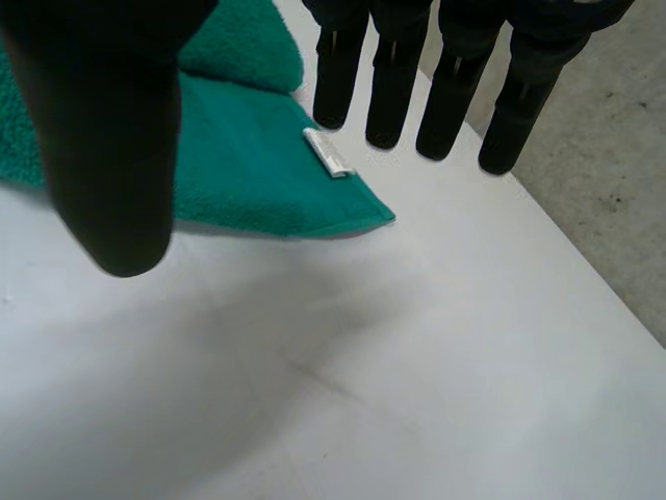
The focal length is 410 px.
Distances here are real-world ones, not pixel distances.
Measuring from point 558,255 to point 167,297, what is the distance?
47.7 centimetres

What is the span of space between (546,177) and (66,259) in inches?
23.73

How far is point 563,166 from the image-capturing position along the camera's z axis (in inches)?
22.46

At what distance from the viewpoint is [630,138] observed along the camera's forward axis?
0.513 metres

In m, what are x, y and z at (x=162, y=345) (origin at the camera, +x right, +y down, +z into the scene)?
(-0.071, 0.042, 0.175)

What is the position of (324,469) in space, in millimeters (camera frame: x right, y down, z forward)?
(-2, 97, 178)

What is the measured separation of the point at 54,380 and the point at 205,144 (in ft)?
0.523

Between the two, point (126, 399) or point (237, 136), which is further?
point (237, 136)

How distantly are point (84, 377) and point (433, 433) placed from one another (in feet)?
0.566

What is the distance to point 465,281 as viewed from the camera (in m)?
0.341

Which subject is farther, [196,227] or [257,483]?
[196,227]

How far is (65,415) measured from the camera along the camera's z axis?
0.467ft

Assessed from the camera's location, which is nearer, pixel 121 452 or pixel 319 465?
pixel 121 452

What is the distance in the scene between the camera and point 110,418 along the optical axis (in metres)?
0.148

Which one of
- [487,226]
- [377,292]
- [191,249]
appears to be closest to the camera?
[191,249]

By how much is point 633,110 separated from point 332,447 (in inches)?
22.05

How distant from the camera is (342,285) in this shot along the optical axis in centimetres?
25.8

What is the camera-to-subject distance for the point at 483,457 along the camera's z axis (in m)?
0.232

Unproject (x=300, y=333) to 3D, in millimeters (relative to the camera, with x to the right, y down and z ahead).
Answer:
(-15, 46, 217)

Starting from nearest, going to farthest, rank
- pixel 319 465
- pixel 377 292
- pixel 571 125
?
pixel 319 465
pixel 377 292
pixel 571 125

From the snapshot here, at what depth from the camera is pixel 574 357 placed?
0.362m

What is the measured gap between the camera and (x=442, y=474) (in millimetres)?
209

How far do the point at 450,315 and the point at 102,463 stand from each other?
232mm
